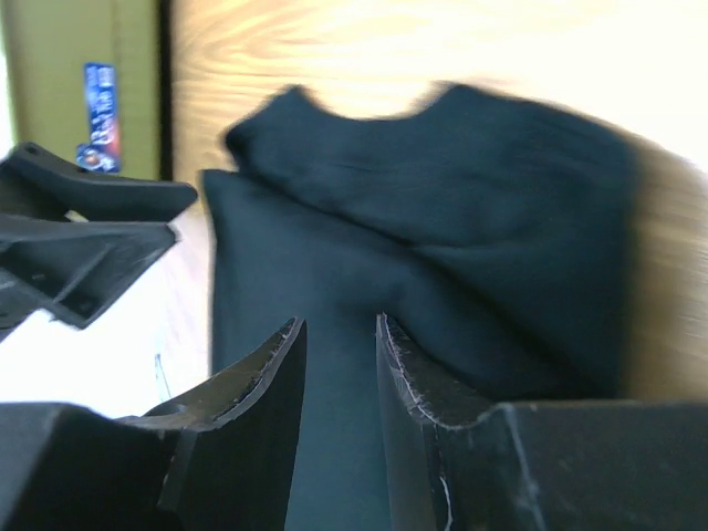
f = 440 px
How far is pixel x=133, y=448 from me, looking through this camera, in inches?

1.7 inches

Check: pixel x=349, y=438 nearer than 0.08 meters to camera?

Nope

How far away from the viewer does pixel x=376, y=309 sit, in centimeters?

17.0 centimeters

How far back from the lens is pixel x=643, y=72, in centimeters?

9.0 centimeters

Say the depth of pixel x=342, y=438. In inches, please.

7.6 inches

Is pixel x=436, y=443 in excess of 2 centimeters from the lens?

Yep

